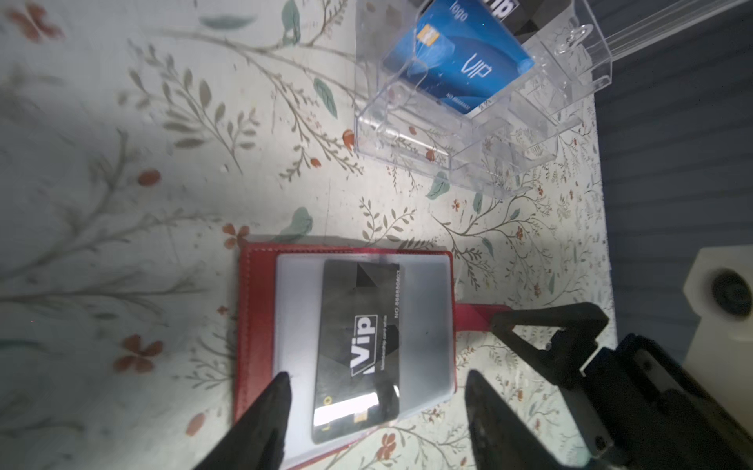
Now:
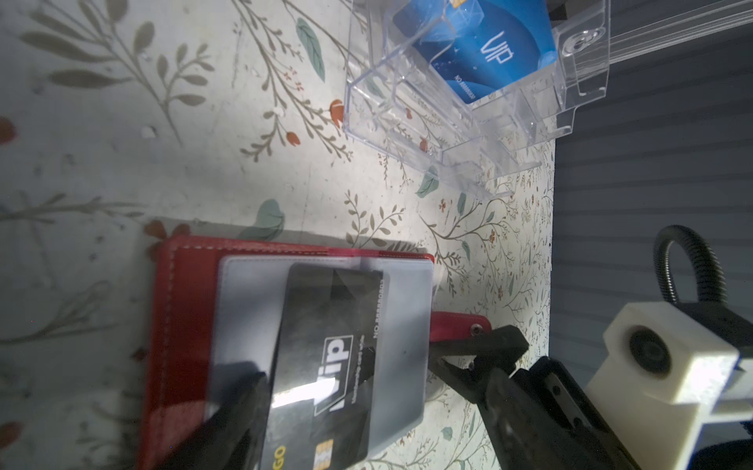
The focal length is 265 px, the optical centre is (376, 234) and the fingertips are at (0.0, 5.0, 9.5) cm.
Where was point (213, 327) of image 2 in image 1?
[275, 305]
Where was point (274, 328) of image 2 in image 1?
[317, 306]
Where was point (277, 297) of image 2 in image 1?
[316, 284]
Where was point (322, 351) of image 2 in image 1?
[354, 326]
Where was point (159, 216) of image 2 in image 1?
[231, 221]
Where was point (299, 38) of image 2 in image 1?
[316, 92]
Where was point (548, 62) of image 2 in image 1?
[527, 67]
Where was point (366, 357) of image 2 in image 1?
[390, 333]
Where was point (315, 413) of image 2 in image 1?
[352, 374]
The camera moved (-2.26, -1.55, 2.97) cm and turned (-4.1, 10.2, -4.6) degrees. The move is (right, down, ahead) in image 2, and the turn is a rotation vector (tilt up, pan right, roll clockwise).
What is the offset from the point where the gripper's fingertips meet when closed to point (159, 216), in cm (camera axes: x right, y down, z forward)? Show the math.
Match in image 1: (231, 221)
Lens distortion: small
With the camera's turn undone = (231, 221) rotated by (4.1, -10.2, 4.6) degrees = (163, 184)
Disparity in y = 184 - 216 = -32 px
Pixels from centre = 184 - 234 = -50 px
Depth = (focal length × move down - pixels from centre × move ahead) / disparity = (265 × (-1.55) - (-50) × 2.97) / (-32) = (-410.75 - (-148.5)) / (-32) = -262.25 / (-32) = 8.2 cm
Right of the camera = (x - centre x) × depth / focal length = (159 - 376) × 8.2 / 265 = -6.7 cm
Down from the camera = (y - centre y) × depth / focal length = (216 - 234) × 8.2 / 265 = -0.6 cm
From the fingertips = (right, down, depth) - fingertips = (-6.7, -0.6, 8.2) - (0.0, 5.0, 9.5) = (-6.7, -5.6, -1.3) cm
Is that point where the fingertips would close? no
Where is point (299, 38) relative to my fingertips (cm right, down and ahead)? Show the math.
Match in image 1: (316, 92)
Lens distortion: small
With the camera's turn undone = (316, 92) rotated by (4.1, -10.2, 4.6) degrees = (274, 51)
Disparity in x = 274 - 299 = -25 px
Pixels from centre = 274 - 376 = -102 px
Depth = (focal length × move right - pixels from centre × move ahead) / disparity = (265 × (-2.26) - (-102) × 2.97) / (-25) = (-598.9 - (-302.94)) / (-25) = -295.96 / (-25) = 11.8 cm
Right of the camera ≈ -3.4 cm
Down from the camera ≈ -8.2 cm
From the fingertips = (right, down, depth) - fingertips = (-3.4, -8.2, 11.8) - (0.0, 5.0, 9.5) = (-3.4, -13.2, 2.3) cm
Is that point where the fingertips would close? no
